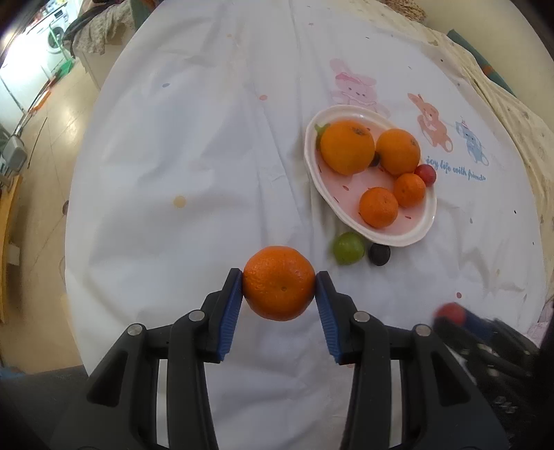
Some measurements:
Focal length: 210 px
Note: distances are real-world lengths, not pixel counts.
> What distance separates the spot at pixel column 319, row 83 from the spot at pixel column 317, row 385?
381 mm
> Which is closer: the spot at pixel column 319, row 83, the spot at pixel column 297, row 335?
The spot at pixel column 297, row 335
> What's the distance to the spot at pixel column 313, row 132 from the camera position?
225 mm
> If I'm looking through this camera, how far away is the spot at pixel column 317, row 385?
156 mm
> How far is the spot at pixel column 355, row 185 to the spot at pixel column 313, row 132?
80 mm
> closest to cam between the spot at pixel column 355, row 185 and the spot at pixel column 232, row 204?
The spot at pixel column 232, row 204
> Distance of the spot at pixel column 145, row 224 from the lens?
157 mm
